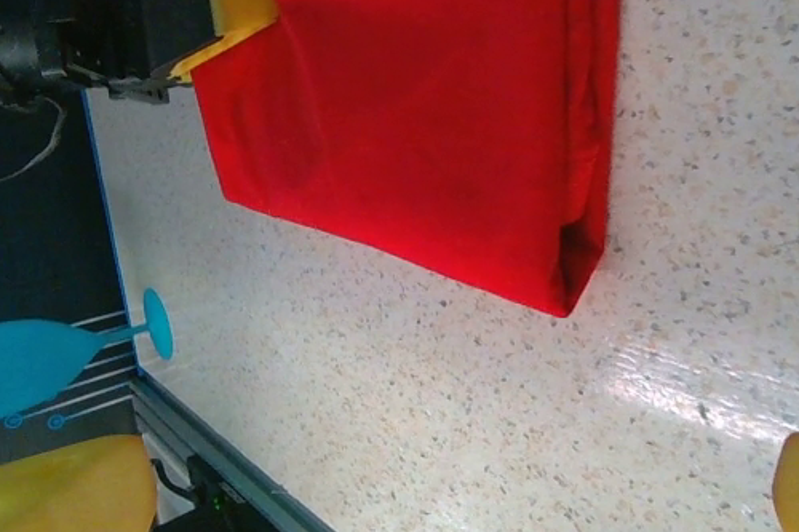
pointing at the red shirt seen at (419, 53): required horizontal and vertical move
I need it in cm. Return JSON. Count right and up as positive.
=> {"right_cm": -1.5, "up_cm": 3.0}
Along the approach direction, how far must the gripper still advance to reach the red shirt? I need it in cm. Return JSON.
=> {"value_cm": 17.2}
